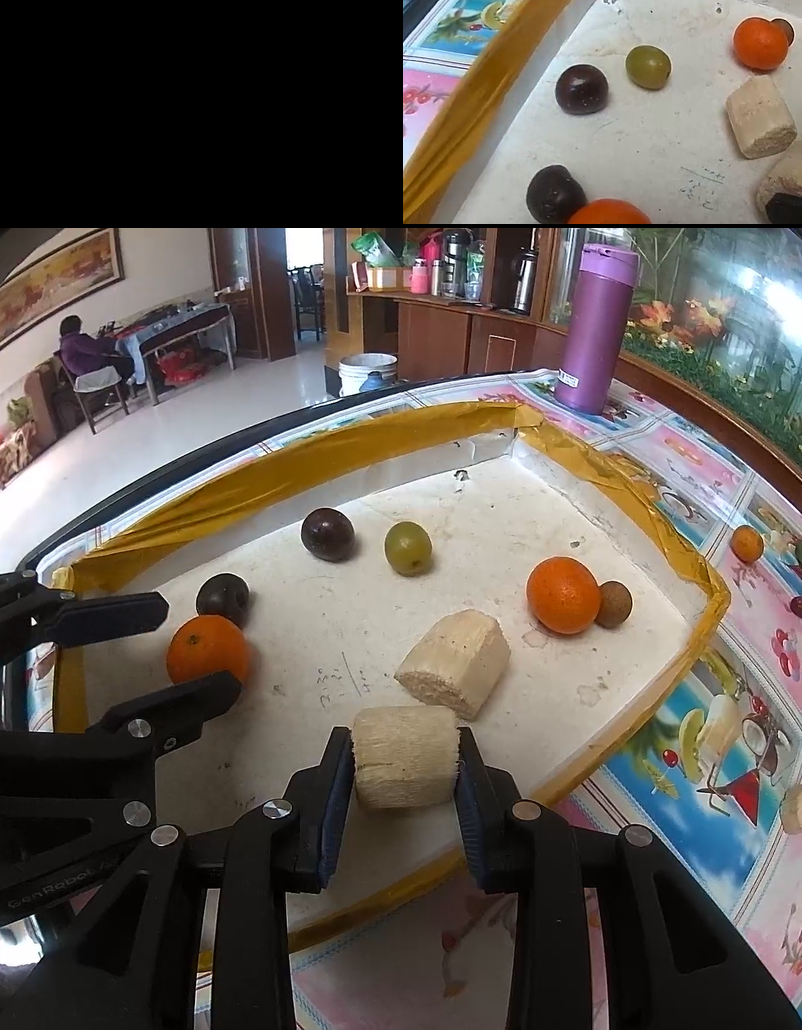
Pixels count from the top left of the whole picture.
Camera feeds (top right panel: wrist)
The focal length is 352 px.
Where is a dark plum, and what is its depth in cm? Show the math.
Pixel: (554, 196)
Endpoints: (533, 216), (572, 177)
Size in pixels = √((572 - 533)² + (216 - 177)²) = 55 px
Physical size ≈ 2.3 cm
Depth = focal length · physical size / size in pixels = 352 · 2.3 / 55 = 14.7 cm
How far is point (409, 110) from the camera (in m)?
0.199
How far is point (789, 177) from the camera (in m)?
0.124
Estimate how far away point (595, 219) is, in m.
0.124
